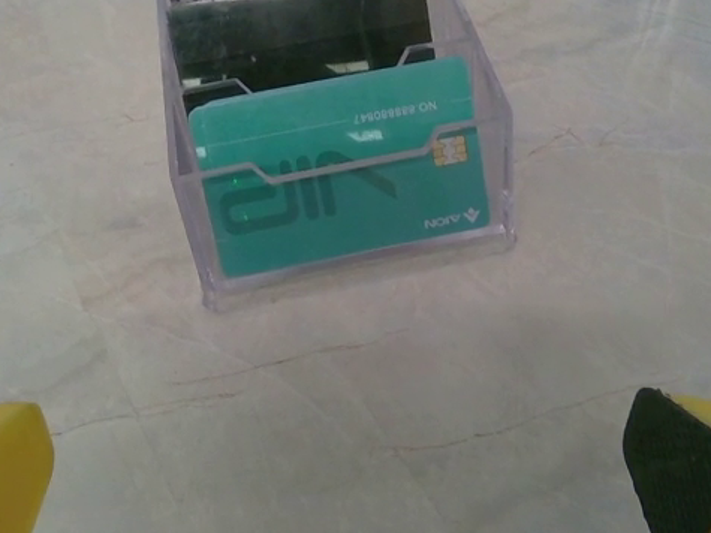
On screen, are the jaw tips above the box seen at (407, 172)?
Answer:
no
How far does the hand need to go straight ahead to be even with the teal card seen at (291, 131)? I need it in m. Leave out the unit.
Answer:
0.108
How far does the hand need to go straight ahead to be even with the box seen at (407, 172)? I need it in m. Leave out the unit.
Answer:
0.107
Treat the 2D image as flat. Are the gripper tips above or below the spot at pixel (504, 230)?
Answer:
below
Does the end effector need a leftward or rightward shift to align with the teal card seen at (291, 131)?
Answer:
left
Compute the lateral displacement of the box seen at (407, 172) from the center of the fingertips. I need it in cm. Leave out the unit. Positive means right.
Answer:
+2.2
